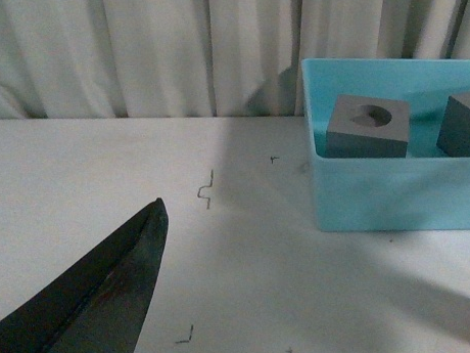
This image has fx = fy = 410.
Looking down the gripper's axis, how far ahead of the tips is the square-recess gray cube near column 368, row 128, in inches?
11.7 inches
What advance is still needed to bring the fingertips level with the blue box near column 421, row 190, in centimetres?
23.4 centimetres
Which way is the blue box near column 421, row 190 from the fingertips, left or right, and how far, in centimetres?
12.3 centimetres right
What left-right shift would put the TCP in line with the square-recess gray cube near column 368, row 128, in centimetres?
7.8 centimetres right
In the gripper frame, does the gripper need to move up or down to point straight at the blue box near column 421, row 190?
down
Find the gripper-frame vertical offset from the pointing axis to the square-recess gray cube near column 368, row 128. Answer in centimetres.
15.8 centimetres down
